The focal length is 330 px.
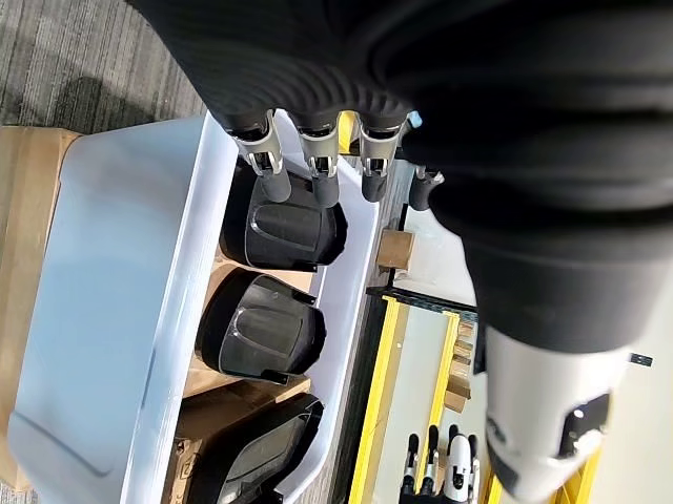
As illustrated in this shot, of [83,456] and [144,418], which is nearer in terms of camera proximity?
[144,418]

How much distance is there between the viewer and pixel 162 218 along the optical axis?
0.842ft

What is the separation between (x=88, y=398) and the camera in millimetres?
290

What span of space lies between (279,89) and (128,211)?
26.3 cm

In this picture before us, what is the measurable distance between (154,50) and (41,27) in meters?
0.159

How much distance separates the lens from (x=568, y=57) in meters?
0.041

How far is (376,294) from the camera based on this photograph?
5.146ft

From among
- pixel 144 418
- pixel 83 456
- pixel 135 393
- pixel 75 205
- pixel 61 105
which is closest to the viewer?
pixel 144 418

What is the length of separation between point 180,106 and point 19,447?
570mm

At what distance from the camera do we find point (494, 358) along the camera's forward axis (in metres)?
0.070

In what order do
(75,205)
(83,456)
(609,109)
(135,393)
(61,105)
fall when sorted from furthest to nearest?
(61,105), (75,205), (83,456), (135,393), (609,109)

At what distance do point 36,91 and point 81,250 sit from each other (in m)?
0.303

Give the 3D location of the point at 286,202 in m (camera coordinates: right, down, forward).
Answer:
(-0.072, -0.087, 0.417)

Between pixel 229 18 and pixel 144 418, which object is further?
pixel 144 418

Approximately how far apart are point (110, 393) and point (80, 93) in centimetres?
46.5

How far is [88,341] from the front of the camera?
299mm

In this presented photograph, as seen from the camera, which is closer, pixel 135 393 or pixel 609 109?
pixel 609 109

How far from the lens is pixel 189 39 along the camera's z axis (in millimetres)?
69

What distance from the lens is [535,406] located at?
0.215 feet

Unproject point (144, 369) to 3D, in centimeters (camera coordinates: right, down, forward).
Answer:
(-15.0, 7.5, 24.8)

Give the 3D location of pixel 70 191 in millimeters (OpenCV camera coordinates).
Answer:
(-283, -82, 342)

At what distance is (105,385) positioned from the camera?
0.910ft
